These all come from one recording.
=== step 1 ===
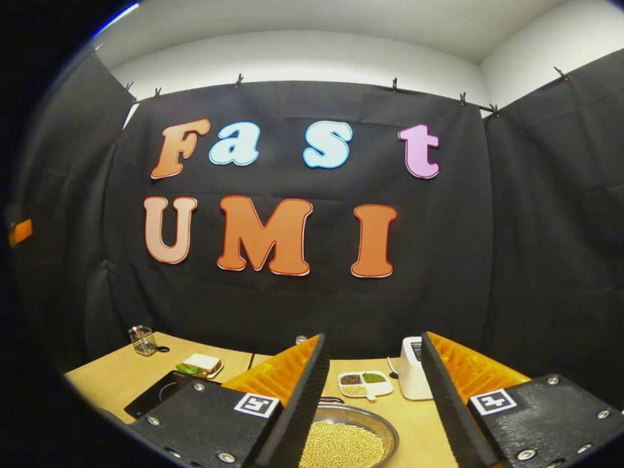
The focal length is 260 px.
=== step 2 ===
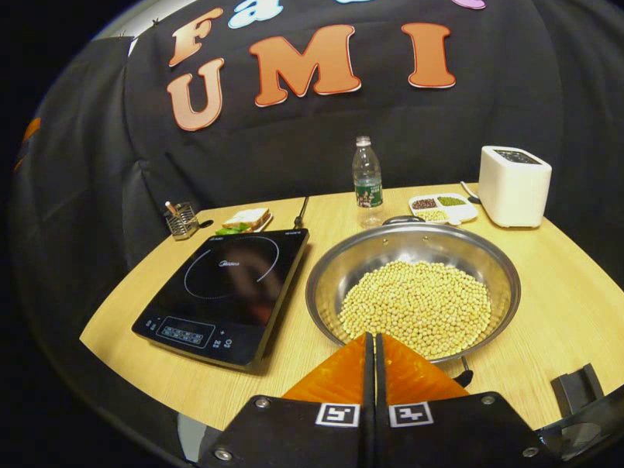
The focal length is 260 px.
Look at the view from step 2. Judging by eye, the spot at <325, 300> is 0.301 m from the camera.
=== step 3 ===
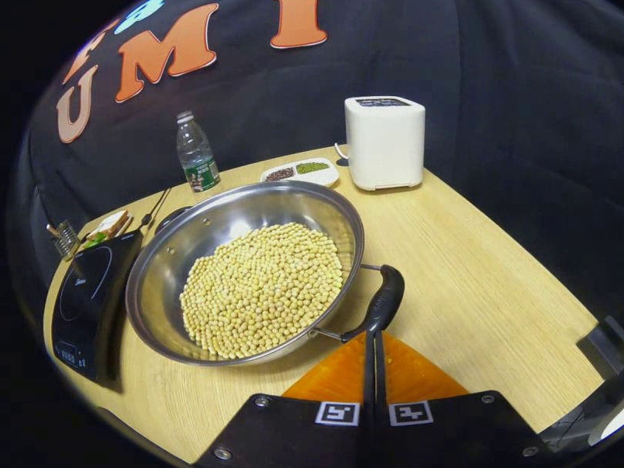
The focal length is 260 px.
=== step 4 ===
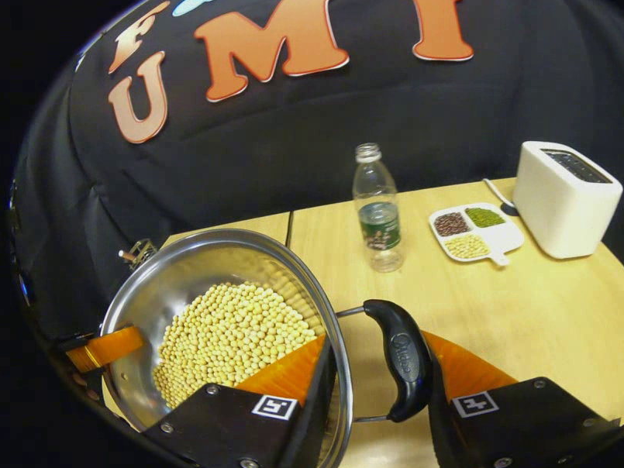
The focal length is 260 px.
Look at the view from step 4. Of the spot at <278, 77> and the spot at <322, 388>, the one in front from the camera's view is the spot at <322, 388>.
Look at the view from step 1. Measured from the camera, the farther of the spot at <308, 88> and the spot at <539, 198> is the spot at <308, 88>.
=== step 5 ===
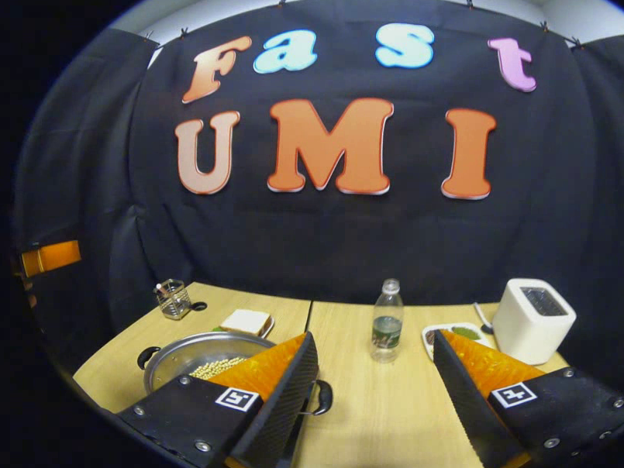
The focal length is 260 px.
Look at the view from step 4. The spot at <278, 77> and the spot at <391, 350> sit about 0.582 m from each other.
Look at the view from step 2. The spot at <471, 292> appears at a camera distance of 0.266 m.
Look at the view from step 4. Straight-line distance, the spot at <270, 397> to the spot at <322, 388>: 0.028 m.
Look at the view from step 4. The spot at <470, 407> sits 0.050 m from the camera.
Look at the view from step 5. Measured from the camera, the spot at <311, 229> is 0.673 m away.
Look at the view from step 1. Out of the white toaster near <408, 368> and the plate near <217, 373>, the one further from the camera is the plate.
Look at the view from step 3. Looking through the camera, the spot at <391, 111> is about 0.320 m away.
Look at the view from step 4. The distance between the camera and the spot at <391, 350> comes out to 0.105 m.
